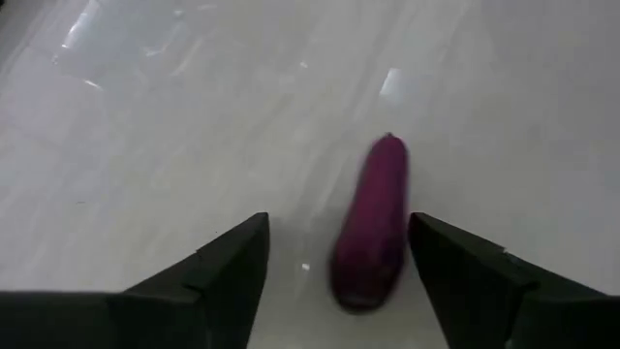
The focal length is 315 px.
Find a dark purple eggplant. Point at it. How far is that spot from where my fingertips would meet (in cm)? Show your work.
Where the fingertips would meet: at (341, 232), depth ≈ 11.0 cm
Dark purple eggplant: at (373, 228), depth ≈ 10.1 cm
Forward = object depth - fingertip depth = 10.1 - 11.0 = -0.9 cm
Right of the fingertips ≈ 0.9 cm
Down from the fingertips ≈ -0.3 cm
Total distance = √(forward² + right² + down²) = √((-0.9)² + 0.9² + (-0.3)²) = 1.3 cm
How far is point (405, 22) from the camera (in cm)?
12.4
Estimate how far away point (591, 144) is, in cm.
10.9
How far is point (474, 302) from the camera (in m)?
0.073
